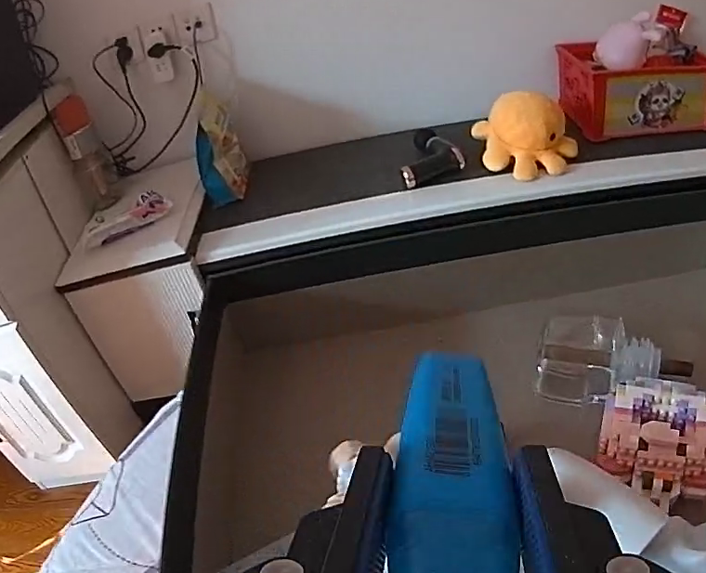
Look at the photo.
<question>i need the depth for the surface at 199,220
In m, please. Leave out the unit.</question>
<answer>1.133</answer>
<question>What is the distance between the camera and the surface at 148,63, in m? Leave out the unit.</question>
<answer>1.146</answer>
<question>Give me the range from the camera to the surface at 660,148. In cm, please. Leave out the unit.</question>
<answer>103.6</answer>
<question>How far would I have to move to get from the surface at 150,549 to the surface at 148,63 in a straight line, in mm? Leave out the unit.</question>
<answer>1157</answer>
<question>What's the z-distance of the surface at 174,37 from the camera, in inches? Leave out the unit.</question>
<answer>44.5</answer>
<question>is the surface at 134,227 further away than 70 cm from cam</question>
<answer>Yep</answer>
